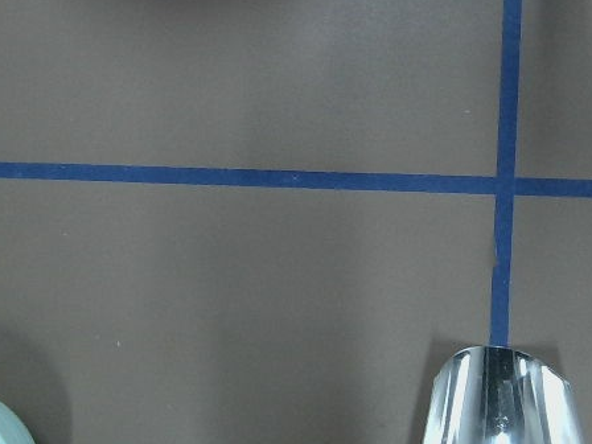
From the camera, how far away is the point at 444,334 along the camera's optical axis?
341 millimetres

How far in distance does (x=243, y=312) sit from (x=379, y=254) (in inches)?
3.41

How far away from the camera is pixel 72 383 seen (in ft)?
1.229

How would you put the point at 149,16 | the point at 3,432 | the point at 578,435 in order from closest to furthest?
the point at 578,435, the point at 3,432, the point at 149,16

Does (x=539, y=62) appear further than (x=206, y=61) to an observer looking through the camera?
No

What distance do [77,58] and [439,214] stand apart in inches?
9.34

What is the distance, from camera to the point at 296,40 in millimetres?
358

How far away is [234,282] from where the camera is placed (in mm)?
361

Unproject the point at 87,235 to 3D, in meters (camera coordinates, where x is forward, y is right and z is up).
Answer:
(0.375, -0.125, -0.008)

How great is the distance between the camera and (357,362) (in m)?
0.348

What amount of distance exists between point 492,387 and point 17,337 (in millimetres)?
281

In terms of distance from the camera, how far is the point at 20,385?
38.0 cm

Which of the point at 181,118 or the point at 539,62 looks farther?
the point at 181,118

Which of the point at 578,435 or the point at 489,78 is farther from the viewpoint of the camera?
the point at 489,78

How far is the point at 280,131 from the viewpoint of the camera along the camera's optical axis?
1.176 feet

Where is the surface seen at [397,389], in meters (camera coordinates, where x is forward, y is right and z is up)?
(0.345, 0.057, -0.095)

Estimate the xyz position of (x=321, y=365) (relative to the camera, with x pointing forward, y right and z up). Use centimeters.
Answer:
(35.2, 1.5, -8.3)

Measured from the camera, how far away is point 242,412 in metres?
0.358

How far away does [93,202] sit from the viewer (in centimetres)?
37.5

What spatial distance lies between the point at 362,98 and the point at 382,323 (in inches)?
5.11

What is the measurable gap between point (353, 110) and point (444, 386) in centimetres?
16.2

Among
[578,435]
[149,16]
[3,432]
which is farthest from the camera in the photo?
[149,16]

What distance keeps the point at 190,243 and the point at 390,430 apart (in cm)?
15.8
